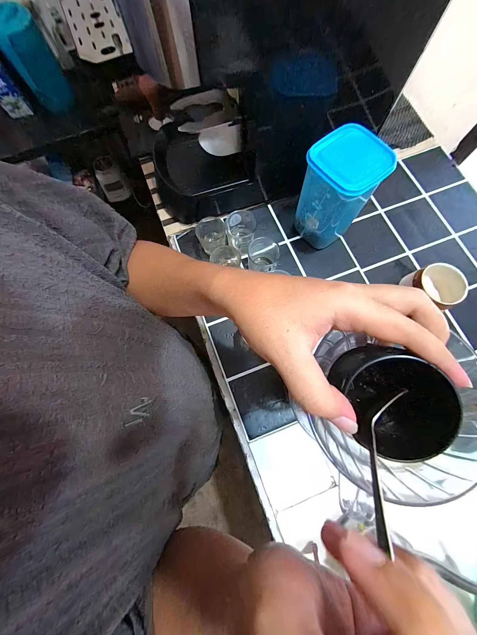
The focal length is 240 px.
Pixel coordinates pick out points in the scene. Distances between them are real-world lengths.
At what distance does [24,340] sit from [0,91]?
1420 millimetres

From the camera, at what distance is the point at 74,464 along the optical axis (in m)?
0.156

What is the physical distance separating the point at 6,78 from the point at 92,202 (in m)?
1.228

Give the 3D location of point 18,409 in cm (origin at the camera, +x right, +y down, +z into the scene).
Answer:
(-12.4, 5.2, 13.7)

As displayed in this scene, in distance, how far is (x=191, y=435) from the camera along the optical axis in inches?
11.50

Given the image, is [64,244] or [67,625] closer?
[67,625]

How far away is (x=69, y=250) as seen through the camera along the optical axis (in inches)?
8.58

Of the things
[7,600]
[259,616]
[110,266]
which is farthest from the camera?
[110,266]

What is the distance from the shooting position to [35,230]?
19.2 centimetres

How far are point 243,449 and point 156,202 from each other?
19.44 inches

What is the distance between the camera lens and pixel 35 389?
0.479ft

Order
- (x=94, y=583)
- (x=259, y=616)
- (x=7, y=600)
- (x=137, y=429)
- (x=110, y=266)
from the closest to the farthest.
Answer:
1. (x=259, y=616)
2. (x=7, y=600)
3. (x=94, y=583)
4. (x=137, y=429)
5. (x=110, y=266)

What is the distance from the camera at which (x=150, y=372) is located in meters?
0.239

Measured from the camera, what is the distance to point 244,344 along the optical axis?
0.414 m

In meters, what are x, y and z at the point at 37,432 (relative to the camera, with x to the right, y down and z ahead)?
(-0.118, 0.067, 0.142)

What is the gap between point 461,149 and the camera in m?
1.524

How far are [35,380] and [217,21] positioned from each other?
46.8 centimetres

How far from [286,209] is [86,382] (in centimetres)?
46.1

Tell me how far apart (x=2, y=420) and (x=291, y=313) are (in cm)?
17.1

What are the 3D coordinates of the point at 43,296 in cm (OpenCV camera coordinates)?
(-13.6, -1.4, 16.9)

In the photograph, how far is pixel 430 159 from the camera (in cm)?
51.3

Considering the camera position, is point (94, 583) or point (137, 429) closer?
point (94, 583)

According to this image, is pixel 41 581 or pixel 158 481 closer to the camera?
pixel 41 581
